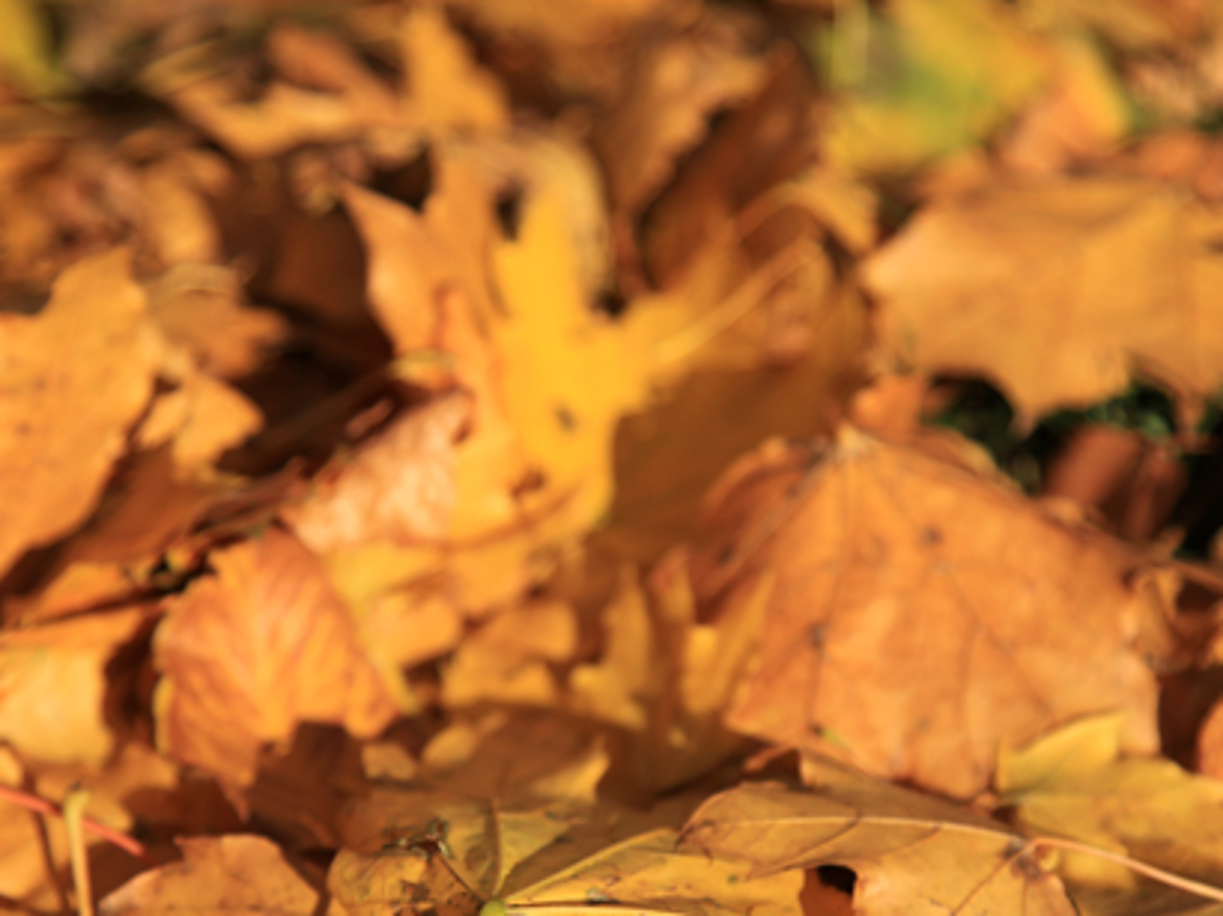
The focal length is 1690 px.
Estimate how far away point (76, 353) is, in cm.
38.8
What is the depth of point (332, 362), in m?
0.475
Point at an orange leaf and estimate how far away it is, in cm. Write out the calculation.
Position in the image: (917, 610)
Opposite edges: (714, 538), (1149, 693)
Apparent size = √((1149 - 714)² + (693 - 538)²) = 462 px
True size ≈ 11.1 cm
Depth = focal length × true size / apparent size = 1690 × 11.1 / 462 = 40.6 cm
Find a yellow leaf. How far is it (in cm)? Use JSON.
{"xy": [1072, 290], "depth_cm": 46.7}
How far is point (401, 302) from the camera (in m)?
0.433
